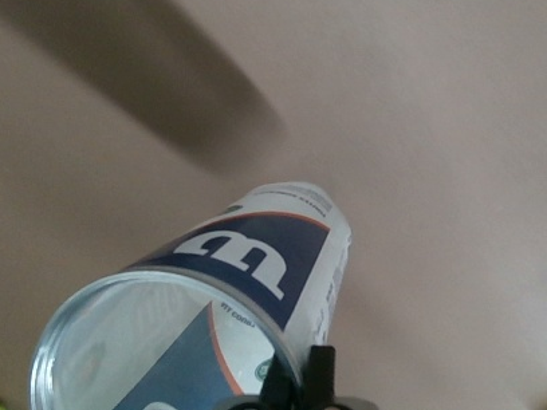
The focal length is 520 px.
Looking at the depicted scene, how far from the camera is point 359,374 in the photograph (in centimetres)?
62.2

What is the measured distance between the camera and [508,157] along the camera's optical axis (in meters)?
0.43

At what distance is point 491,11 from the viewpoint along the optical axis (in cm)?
34.4

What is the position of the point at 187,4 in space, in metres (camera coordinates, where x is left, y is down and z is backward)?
(0.051, -0.120, -0.318)

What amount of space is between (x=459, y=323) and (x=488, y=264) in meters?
0.10

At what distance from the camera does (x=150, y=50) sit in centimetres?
33.4

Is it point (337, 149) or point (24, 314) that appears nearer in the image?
point (337, 149)

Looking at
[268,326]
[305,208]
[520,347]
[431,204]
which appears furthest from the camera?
[520,347]

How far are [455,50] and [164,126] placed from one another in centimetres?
21.3

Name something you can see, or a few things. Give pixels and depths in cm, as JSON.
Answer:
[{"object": "can", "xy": [225, 290], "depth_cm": 14.3}]

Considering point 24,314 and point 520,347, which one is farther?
point 520,347

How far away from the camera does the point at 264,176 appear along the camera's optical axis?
1.341 feet

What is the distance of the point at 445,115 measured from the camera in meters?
0.40

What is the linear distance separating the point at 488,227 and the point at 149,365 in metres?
0.39

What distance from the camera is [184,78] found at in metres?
0.35

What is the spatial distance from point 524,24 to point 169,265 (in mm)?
327

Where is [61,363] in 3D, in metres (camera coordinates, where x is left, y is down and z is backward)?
(0.067, 0.051, -0.175)

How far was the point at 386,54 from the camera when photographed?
356 mm
